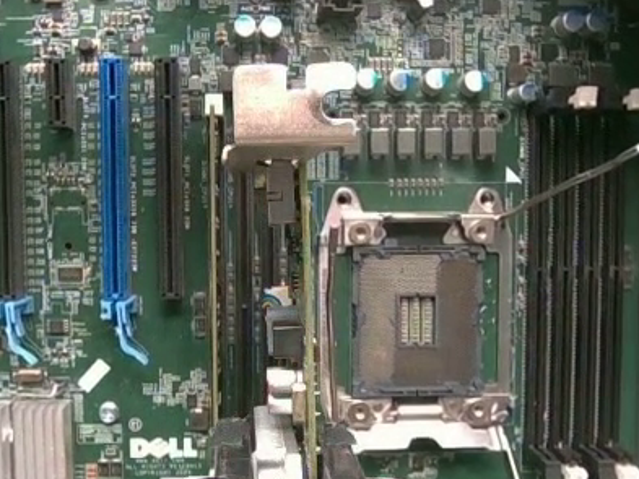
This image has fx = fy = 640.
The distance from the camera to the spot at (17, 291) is 9 inches.
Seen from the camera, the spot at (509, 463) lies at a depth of 10 inches.
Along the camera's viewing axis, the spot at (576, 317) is 10 inches out.
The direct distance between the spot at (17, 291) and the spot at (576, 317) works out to 9 inches.
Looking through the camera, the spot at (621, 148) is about 10 inches away.
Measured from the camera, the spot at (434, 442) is 10 inches away.
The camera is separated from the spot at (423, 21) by 10 inches.
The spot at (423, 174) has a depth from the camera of 10 inches.
